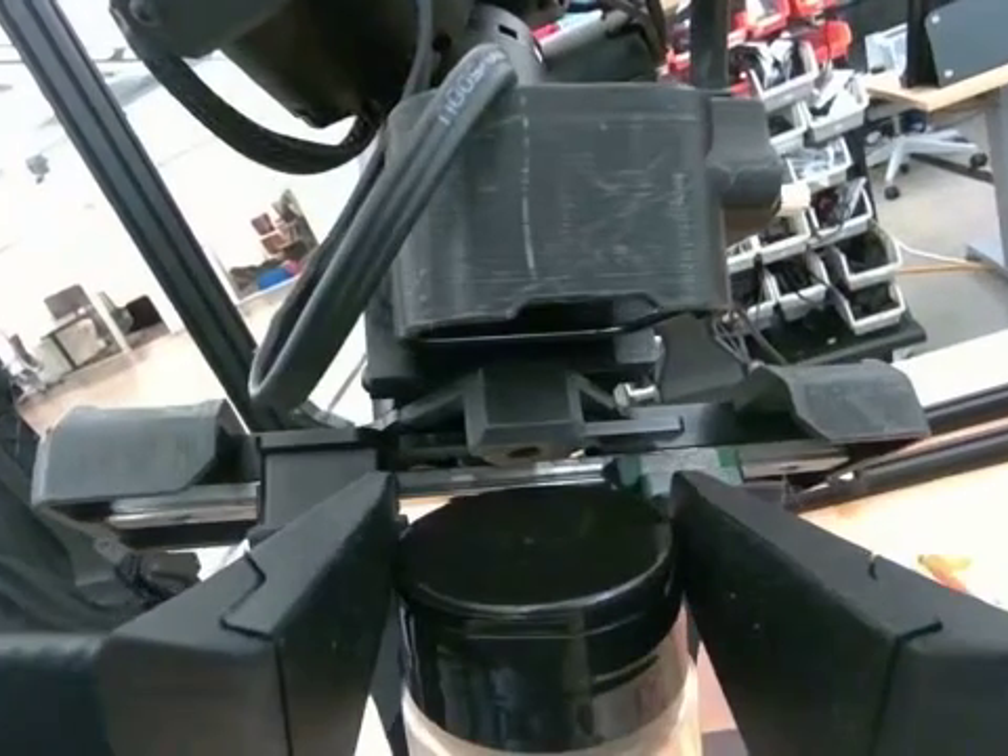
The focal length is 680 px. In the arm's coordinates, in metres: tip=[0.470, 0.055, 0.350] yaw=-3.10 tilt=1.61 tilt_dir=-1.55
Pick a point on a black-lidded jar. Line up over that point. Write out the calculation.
Black-lidded jar: pixel (549, 664)
Where the gripper would land: (530, 498)
Offset right in the image ≈ -0.002 m
Offset up in the image ≈ -0.029 m
Image right, in the arm's axes = (cos(yaw), sin(yaw)) = (cos(-3.10), sin(-3.10)) = (-0.999, -0.042)
Image up, in the arm's axes = (-sin(yaw), cos(yaw)) = (0.042, -0.999)
Move = offset right * image right + offset up * image up = -0.002 * (-0.999, -0.042) + (-0.029) * (0.042, -0.999) = (0.001, 0.029) m
Target = tip + move = (0.470, 0.055) + (0.001, 0.029) = (0.471, 0.084) m
Length of the move = sqrt(0.001^2 + 0.029^2) = 0.029 m
Lined up before the move (within 0.02 m)? 0.029 >= 0.02, so no
